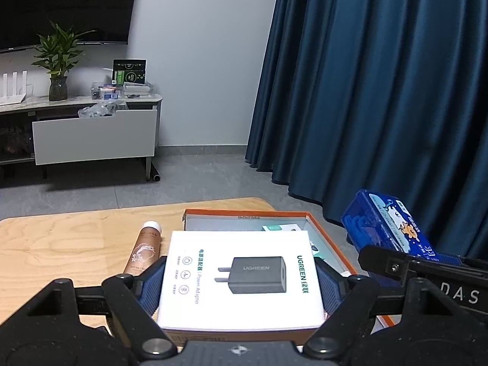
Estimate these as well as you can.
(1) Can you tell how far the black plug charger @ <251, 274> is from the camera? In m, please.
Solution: 0.121 meters
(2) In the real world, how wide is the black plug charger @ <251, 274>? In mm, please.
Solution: 25 millimeters
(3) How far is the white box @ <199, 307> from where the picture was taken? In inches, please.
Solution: 4.4 inches
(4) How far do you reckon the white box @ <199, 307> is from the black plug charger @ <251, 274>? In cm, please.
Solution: 2.7 centimeters
